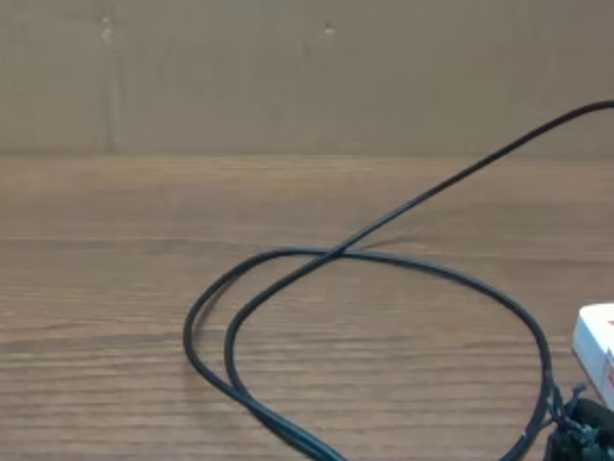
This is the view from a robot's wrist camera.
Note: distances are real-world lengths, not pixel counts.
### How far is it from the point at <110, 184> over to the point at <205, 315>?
192 mm

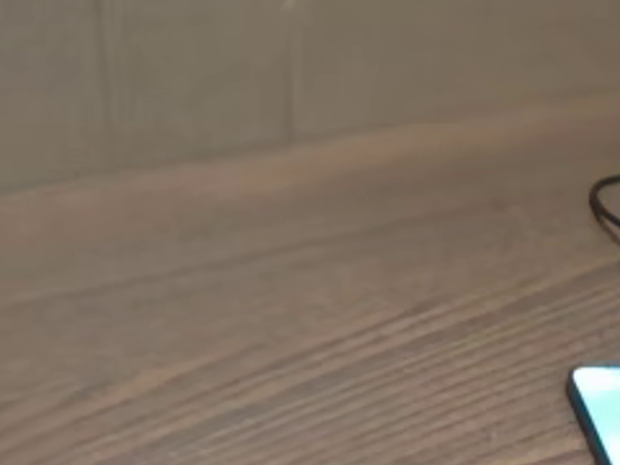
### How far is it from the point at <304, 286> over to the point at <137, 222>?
137 mm

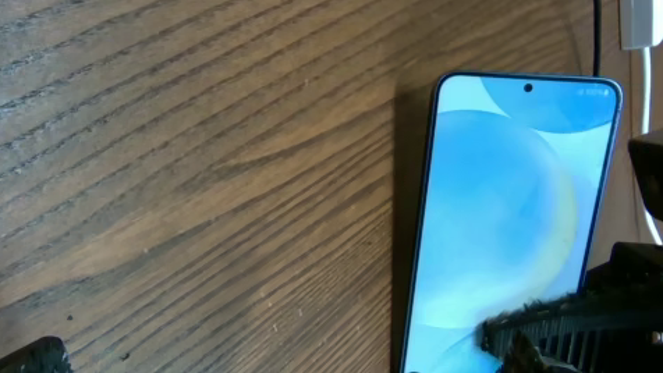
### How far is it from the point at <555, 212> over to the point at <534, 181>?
17 mm

